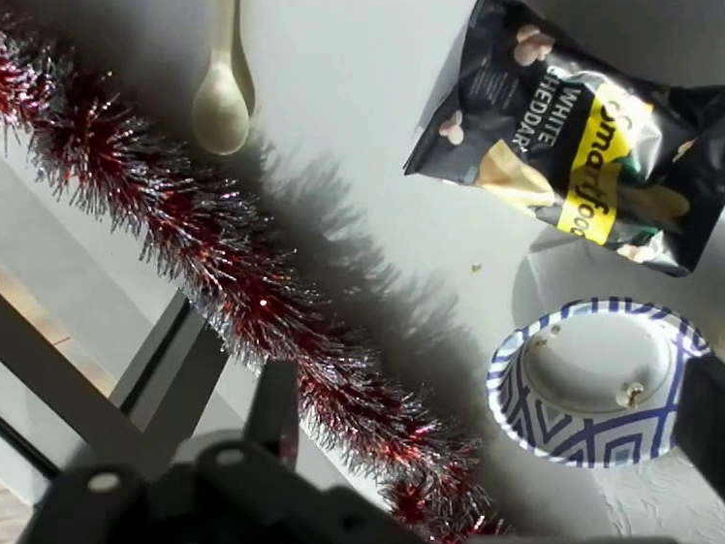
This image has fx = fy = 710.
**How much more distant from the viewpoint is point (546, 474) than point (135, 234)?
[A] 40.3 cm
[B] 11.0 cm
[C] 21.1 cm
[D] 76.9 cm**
B

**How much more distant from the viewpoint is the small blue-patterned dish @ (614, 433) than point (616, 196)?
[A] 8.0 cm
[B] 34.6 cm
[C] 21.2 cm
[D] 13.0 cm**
D

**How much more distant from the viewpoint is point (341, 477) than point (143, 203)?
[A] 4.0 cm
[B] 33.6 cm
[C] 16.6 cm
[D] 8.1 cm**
C

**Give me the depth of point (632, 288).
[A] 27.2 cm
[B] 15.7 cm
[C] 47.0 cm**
C

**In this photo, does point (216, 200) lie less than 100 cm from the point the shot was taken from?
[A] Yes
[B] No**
A

